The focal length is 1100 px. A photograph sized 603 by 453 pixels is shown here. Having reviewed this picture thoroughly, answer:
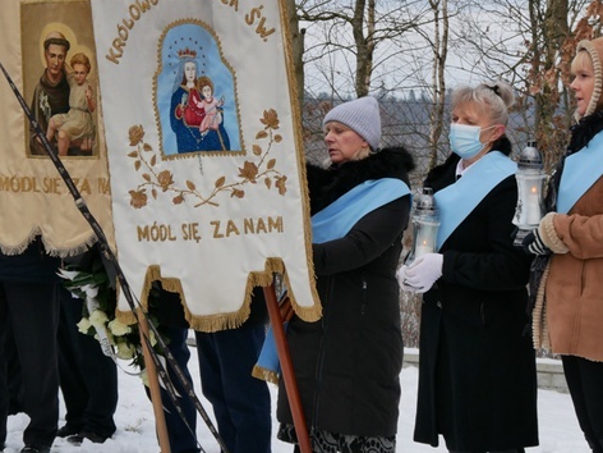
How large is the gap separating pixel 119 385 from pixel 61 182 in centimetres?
270

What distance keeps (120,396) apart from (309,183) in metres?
2.93

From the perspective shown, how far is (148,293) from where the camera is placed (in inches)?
193

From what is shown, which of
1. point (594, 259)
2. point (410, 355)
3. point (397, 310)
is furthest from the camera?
point (410, 355)

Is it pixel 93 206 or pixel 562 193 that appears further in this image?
pixel 93 206

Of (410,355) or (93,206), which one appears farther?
(410,355)

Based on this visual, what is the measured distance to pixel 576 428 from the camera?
6668 millimetres

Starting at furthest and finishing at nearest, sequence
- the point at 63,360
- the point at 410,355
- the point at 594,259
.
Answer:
the point at 410,355 > the point at 63,360 > the point at 594,259

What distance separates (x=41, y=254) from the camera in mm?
5351

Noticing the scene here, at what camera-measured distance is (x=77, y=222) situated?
5150 millimetres

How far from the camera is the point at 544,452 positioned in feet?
20.0

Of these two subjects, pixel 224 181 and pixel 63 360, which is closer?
pixel 224 181

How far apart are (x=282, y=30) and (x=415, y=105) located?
13.2m

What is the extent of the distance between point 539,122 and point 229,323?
6.71 metres

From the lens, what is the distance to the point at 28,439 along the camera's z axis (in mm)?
5393

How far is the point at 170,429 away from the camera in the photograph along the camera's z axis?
5.35 metres

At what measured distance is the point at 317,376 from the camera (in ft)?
14.6

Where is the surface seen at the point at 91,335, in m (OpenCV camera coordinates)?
(-1.07, 0.55, 5.57)

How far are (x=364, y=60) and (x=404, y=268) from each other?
39.4 ft

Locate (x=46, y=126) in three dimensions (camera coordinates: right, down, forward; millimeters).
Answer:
(-1199, -471, 5123)

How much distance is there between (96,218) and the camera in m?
5.10

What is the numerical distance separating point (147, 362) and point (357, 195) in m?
1.26

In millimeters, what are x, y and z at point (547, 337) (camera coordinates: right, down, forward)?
(877, 394, 3969)
